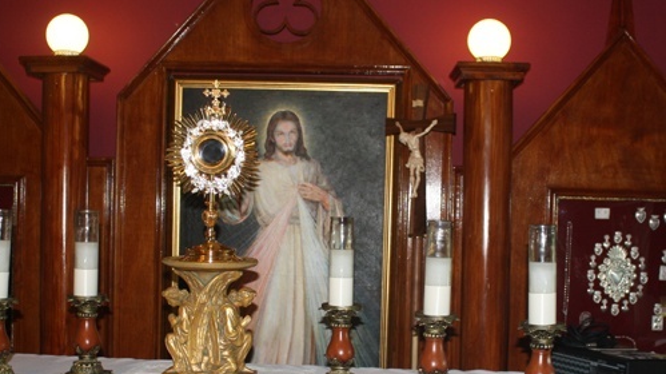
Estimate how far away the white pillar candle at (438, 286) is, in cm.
295.1
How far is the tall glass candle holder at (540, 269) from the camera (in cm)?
285.2
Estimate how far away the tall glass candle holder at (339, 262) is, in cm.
313.1
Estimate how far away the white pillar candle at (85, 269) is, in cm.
329.7
